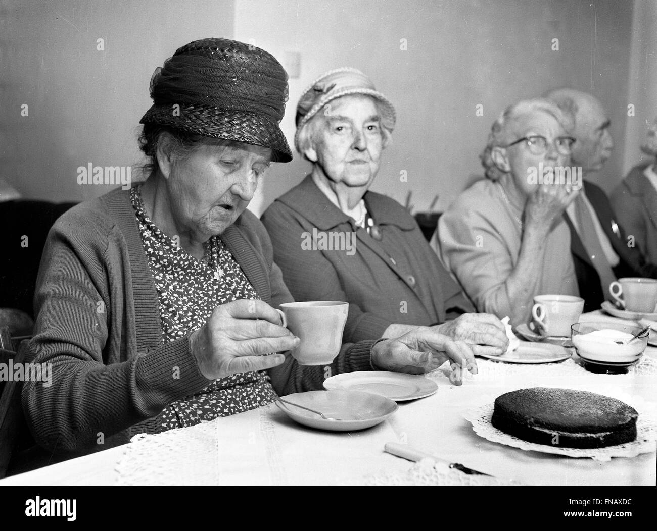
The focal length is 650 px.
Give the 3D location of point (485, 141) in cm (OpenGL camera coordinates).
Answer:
(74, 59, -308)

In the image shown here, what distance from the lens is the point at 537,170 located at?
9.51ft

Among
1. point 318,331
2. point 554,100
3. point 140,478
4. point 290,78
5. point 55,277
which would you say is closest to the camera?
point 140,478

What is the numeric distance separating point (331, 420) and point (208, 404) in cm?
52

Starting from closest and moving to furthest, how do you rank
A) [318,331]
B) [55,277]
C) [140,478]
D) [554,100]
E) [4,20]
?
[140,478]
[318,331]
[55,277]
[4,20]
[554,100]

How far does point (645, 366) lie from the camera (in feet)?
4.93

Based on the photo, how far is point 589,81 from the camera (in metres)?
3.35

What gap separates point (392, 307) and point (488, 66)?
4.76 ft

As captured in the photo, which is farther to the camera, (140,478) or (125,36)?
(125,36)

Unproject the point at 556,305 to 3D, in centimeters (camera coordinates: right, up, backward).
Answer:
(61, -11, -175)

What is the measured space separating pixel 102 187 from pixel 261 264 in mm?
772

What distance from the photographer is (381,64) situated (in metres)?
2.54

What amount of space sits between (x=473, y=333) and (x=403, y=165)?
4.67 ft

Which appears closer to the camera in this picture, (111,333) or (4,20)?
(111,333)

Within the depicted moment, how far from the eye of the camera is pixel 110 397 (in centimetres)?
117

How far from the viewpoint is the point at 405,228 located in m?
2.41

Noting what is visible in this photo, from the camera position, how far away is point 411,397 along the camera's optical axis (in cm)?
119

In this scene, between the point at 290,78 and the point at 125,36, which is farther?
the point at 290,78

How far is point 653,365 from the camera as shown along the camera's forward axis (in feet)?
4.92

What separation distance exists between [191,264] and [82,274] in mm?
270

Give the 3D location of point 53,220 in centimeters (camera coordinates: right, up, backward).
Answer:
(-91, 15, -215)

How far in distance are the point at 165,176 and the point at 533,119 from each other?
1996 millimetres

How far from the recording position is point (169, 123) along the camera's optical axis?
143cm
